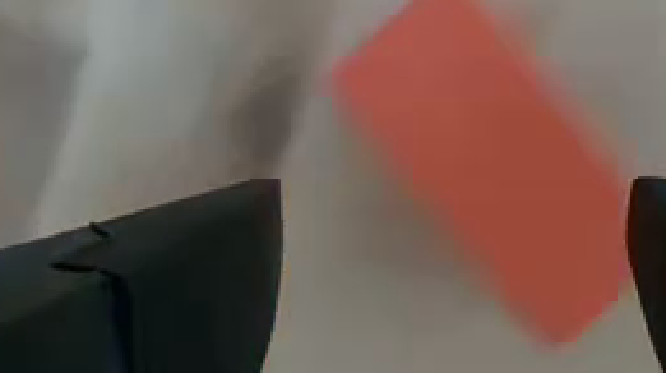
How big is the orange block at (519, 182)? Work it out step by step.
Actual size ≈ 5.9 cm
Edges: (387, 24), (613, 294)
Size in pixels = sqrt((613 - 387)^2 + (294 - 24)^2) = 352 px
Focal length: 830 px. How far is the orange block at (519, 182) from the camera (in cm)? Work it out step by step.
Distance from the camera = focal length * actual size / size in pixels = 830 * 5.9 / 352 = 13.9 cm
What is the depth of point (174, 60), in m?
0.165
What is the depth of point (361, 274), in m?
0.165
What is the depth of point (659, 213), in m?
0.095
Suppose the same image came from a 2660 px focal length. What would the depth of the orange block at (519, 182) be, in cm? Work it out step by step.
Distance from the camera = focal length * actual size / size in pixels = 2660 * 5.9 / 352 = 44.6 cm
